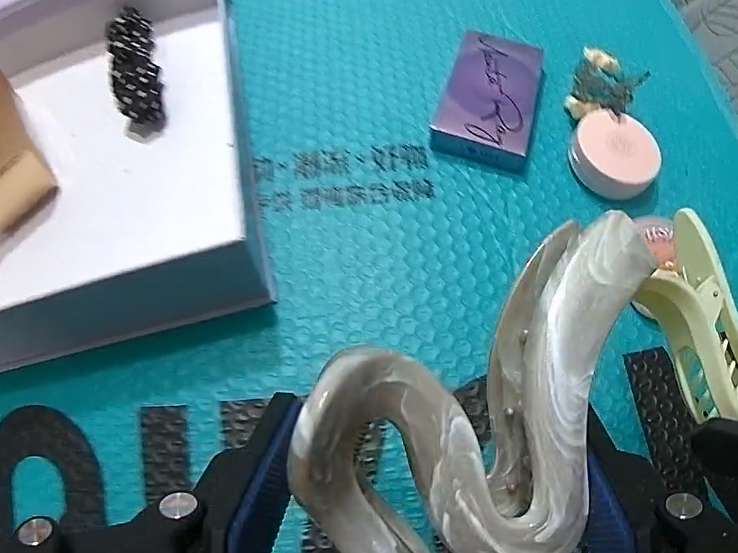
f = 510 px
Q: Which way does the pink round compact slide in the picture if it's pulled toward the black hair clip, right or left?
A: left
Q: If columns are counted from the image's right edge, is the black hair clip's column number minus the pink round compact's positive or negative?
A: positive
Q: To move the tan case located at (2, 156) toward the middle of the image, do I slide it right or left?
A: right
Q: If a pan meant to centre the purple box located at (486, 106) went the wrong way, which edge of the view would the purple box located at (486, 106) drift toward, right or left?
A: right
